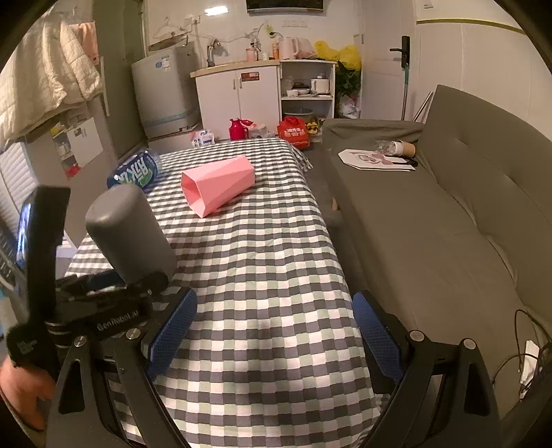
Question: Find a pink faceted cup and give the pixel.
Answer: 217,186

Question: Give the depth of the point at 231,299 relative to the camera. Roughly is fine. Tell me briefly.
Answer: The z-distance from the camera to the point at 231,299 is 19 cm.

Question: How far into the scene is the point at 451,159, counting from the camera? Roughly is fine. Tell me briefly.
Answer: In camera coordinates, the point at 451,159 has a depth of 63 cm.

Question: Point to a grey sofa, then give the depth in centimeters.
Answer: 431,221, 55 cm

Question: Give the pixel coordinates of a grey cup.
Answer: 131,231

